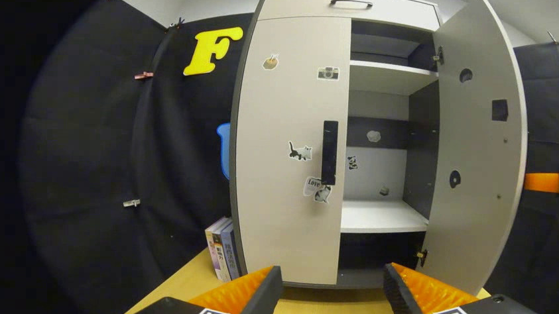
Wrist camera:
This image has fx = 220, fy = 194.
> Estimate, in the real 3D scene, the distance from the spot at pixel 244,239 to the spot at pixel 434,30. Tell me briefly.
Estimated: 82.6 centimeters.
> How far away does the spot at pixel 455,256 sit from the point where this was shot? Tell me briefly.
About 27.1 centimeters from the camera.
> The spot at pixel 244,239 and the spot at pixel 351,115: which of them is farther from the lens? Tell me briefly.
My answer is the spot at pixel 351,115.
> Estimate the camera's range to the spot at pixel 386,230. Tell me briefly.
44.6 centimeters.
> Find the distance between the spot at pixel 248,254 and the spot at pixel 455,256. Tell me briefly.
Around 50.9 centimeters, point to point.
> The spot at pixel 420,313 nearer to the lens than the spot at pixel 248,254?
Yes.
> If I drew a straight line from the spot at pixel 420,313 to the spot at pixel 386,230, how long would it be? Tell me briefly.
Approximately 45.5 centimeters.
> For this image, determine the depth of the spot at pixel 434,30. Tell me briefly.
Roughly 35.8 centimeters.
